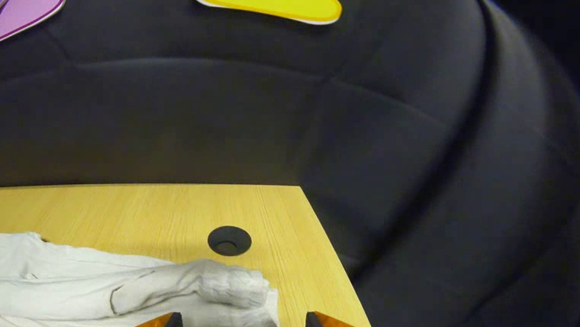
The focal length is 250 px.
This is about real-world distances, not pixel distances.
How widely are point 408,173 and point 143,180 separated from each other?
1.484ft

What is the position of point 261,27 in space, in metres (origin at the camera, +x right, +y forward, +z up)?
(-0.021, 0.239, 0.179)

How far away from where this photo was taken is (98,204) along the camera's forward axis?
0.274 m

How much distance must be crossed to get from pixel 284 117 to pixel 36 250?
1.238 feet

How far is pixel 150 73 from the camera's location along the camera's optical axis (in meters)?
0.236

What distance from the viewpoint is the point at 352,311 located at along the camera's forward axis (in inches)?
8.57

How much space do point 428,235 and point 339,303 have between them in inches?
9.69

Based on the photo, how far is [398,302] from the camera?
1.262ft

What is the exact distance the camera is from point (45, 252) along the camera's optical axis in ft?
0.511

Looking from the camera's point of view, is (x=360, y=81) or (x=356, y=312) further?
(x=360, y=81)

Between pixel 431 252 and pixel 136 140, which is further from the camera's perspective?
pixel 431 252

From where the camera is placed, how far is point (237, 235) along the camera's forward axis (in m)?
0.289

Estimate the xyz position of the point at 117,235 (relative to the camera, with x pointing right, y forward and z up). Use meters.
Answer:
(-0.210, 0.232, -0.093)

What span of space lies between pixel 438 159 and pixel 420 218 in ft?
0.404

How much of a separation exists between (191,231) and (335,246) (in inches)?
12.21

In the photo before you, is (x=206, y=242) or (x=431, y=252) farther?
(x=431, y=252)

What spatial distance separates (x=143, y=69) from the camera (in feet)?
0.753

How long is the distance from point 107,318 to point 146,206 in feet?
0.660

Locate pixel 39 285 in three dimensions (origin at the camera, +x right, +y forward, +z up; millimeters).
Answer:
(-239, 110, -120)

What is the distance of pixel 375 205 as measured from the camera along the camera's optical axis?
430 millimetres

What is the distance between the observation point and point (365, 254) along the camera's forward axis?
45.5 cm
